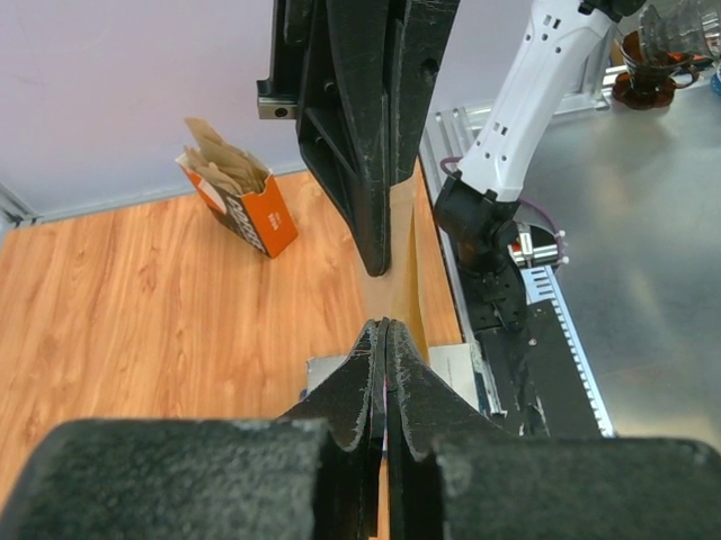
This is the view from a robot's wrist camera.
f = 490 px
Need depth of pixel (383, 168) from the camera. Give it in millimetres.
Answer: I'd estimate 191 millimetres.
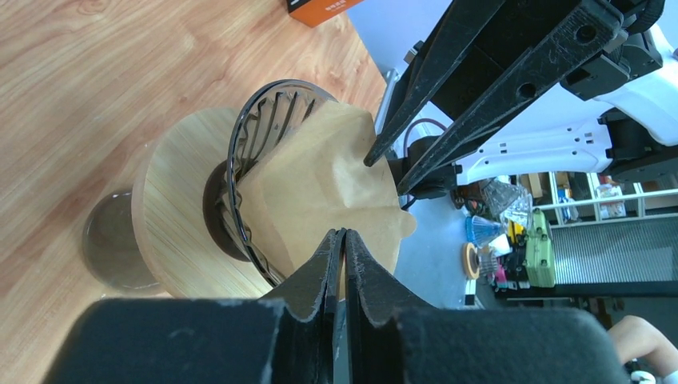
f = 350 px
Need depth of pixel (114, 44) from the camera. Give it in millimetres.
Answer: I'd estimate 291 millimetres.
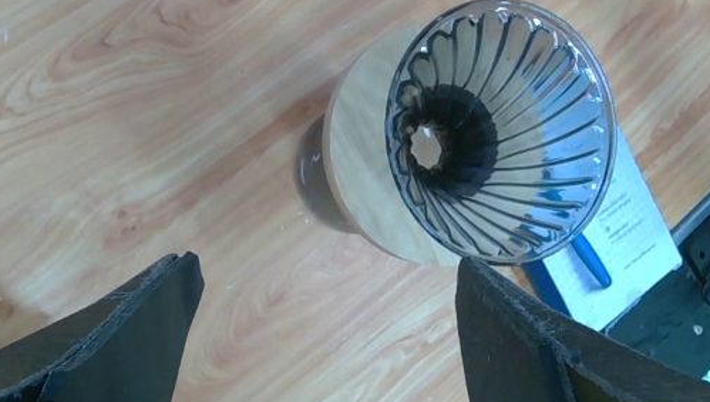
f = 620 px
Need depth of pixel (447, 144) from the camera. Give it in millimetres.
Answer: I'd estimate 325 millimetres.
